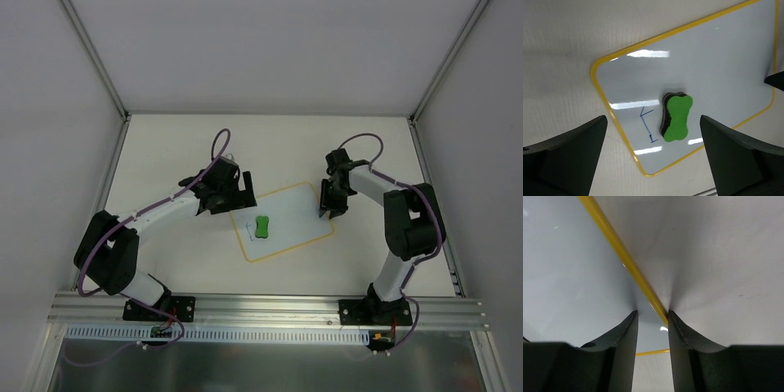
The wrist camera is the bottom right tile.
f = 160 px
Q1. I need to know which of the board seen at (x=572, y=278) and the surface at (x=722, y=277) is farther from the camera.
A1. the board seen at (x=572, y=278)

Q2. Tell me which of the surface at (x=644, y=203) and the surface at (x=761, y=286) sits nearer to the lens.
A2. the surface at (x=644, y=203)

Q3. What's the as-the-crow-flies distance from the board seen at (x=572, y=278) to the bench seen at (x=718, y=269)? A rough figure will do. Say it as you would aloud.
A3. thirteen centimetres

Q4. Find the distance between the surface at (x=753, y=299) and the surface at (x=544, y=235). A rough figure will do. Say it as you would aloud.
A4. eighteen centimetres

Q5. i need the depth for the surface at (x=534, y=288)
A rough figure will do. Say it as you would aloud.
A5. seventeen centimetres

